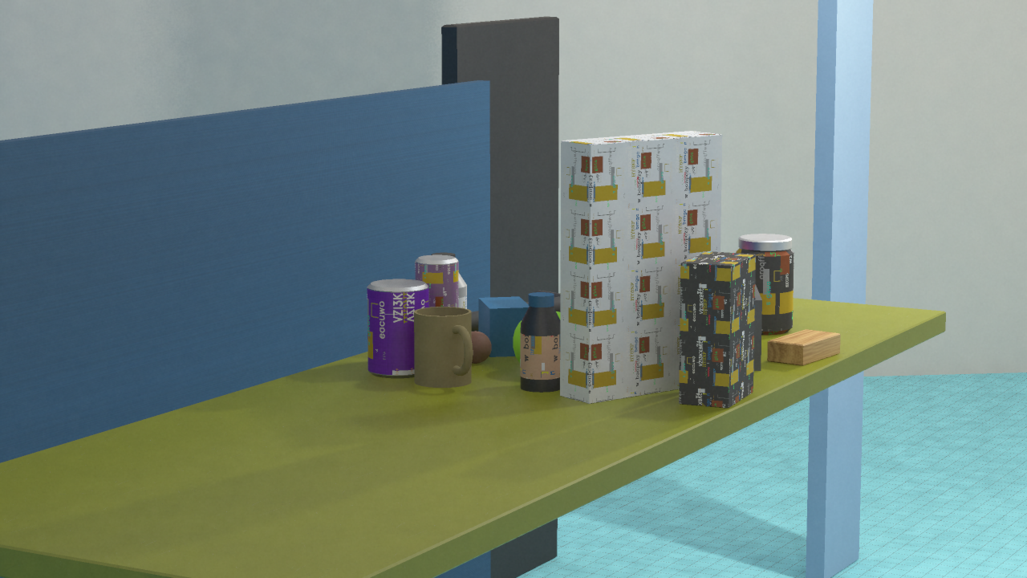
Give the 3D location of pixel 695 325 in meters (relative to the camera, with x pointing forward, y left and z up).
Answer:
(2.579, -0.205, -0.041)

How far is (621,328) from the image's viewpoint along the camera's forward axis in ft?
8.579

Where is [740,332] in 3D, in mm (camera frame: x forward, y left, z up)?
(2603, -258, -50)

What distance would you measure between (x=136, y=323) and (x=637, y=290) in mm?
637

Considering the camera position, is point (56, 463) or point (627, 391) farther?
point (627, 391)

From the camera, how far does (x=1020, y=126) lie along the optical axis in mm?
6532

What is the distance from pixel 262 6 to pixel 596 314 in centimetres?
378.5

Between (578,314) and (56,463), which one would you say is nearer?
(56,463)

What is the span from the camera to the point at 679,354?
8.771 ft

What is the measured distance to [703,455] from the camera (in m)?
5.636

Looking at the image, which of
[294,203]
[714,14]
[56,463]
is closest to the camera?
[56,463]

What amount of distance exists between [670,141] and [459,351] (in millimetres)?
349

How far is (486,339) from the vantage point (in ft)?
9.262

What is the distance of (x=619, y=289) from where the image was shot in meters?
2.605

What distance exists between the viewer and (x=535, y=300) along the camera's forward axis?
8.720 ft

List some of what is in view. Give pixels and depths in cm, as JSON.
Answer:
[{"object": "can", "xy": [393, 326], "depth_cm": 272.9}, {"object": "bottle", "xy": [540, 345], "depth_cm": 265.5}]

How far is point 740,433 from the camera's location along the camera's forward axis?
5.870m

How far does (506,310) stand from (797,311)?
0.529 meters
